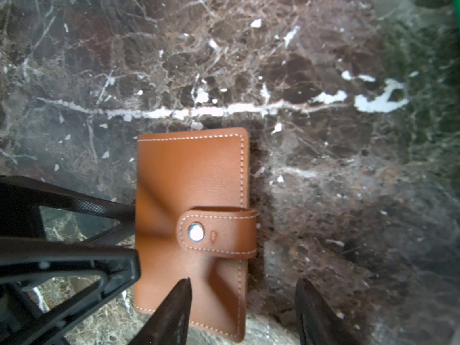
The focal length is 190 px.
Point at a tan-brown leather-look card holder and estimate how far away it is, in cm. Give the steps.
Pixel: (196, 230)
Endpoints: (194, 326), (197, 131)
Size in the image = √((197 − 194)² + (326 − 131)²) = 195 px
True size ≈ 10.1 cm
Distance = focal length × true size / size in the image = 190 × 10.1 / 195 = 9.8 cm
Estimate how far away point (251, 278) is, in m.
0.114
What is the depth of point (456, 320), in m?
0.081
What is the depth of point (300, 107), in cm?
10.5
